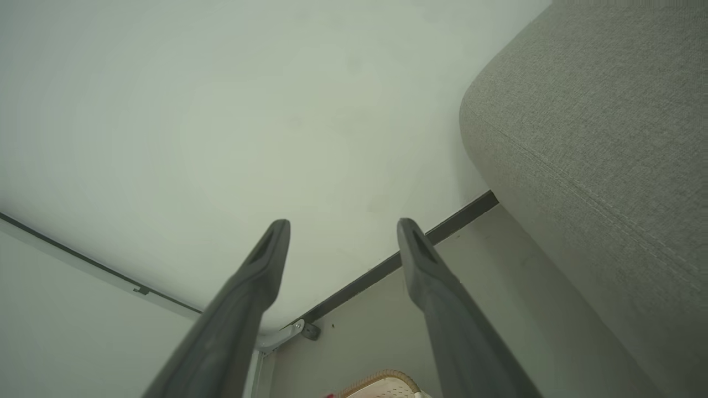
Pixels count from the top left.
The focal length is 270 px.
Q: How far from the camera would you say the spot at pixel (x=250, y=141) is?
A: 536mm
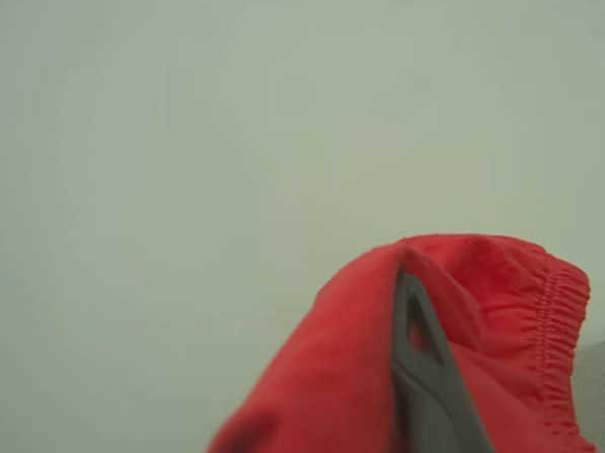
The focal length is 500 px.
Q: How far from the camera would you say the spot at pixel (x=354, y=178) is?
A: 529mm
